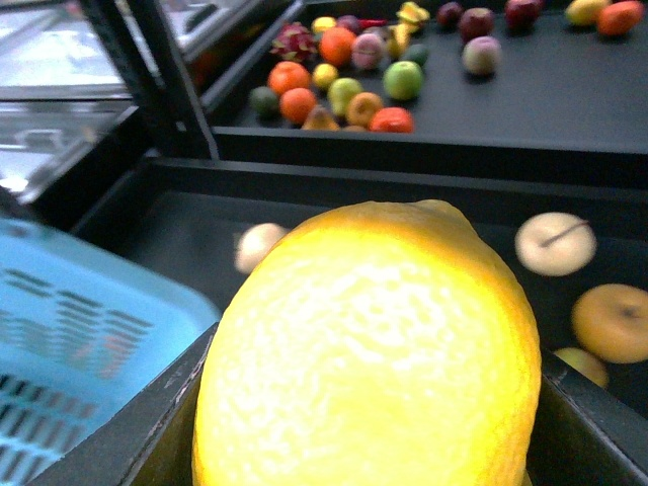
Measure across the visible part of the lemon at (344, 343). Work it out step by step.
True span ≈ 5.8 cm
Edges: (213, 343), (538, 343)
Apparent span = 538 - 213 = 325 px
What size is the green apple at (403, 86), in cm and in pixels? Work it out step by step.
True span ≈ 8.3 cm
Edges: (403, 61), (403, 100)
Apparent span = 100 - 61 = 39 px
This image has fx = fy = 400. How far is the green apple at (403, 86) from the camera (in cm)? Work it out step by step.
Depth = focal length × true span / apparent span = 400 × 8.3 / 39 = 85.1 cm
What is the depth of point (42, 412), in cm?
34.6
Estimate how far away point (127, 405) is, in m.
0.07
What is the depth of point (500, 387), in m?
0.06
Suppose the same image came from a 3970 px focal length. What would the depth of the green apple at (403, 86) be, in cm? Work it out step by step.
Depth = focal length × true span / apparent span = 3970 × 8.3 / 39 = 844.9 cm
